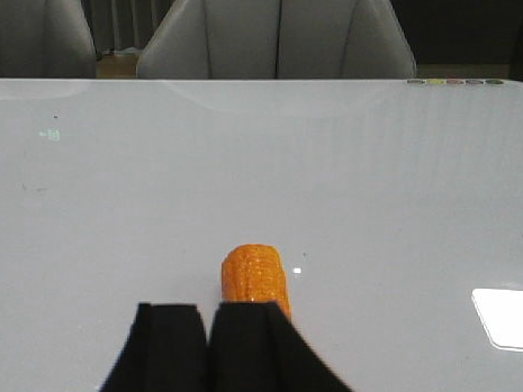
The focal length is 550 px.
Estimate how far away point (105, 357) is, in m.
0.356
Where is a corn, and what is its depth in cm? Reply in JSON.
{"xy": [252, 270], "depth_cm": 36.1}
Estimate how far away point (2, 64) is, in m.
1.210
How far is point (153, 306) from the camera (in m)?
0.120
